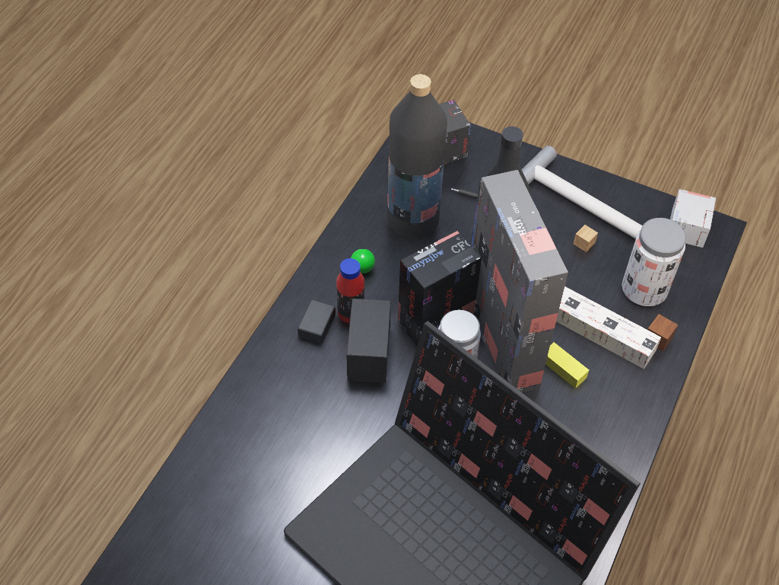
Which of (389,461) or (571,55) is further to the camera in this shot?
(571,55)

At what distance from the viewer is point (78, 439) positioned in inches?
93.47

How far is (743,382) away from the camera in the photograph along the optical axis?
2.490 meters

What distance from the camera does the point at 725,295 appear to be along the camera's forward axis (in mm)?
2632

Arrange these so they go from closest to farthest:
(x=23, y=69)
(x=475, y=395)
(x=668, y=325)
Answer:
(x=475, y=395), (x=668, y=325), (x=23, y=69)

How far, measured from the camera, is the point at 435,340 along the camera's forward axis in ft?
4.817

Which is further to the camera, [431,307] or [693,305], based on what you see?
[693,305]

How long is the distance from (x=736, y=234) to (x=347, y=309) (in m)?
0.678

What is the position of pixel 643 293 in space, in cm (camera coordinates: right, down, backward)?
(40.0, 0.2, -173.0)

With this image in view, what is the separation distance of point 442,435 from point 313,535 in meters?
0.225

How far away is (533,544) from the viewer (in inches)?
59.29

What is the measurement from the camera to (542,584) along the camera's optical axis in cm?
147.2

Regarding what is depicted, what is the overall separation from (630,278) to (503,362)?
0.874 ft

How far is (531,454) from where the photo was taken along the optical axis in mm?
1438

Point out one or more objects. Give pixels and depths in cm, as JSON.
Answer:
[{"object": "cube", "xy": [663, 330], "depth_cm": 169.2}, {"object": "block", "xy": [566, 366], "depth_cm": 166.4}]

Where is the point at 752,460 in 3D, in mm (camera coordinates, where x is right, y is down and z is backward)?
(785, 362, -2373)

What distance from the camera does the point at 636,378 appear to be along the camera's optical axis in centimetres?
168.0

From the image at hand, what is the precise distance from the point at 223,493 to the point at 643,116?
1.863 m
